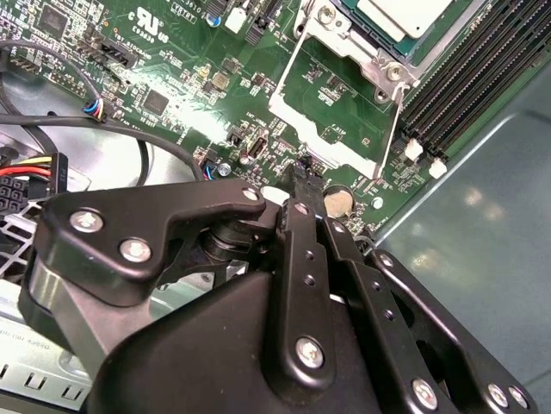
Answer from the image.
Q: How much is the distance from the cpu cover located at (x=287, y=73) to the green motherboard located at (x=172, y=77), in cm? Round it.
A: 6 cm
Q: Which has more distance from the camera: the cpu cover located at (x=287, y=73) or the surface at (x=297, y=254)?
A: the cpu cover located at (x=287, y=73)
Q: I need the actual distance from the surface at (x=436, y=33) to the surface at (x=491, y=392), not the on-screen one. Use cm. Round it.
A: 16 cm
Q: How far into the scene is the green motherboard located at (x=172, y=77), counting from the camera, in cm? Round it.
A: 18 cm
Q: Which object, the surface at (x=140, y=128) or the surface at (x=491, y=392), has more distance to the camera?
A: the surface at (x=140, y=128)
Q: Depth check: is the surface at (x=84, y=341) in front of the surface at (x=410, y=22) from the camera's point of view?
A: yep
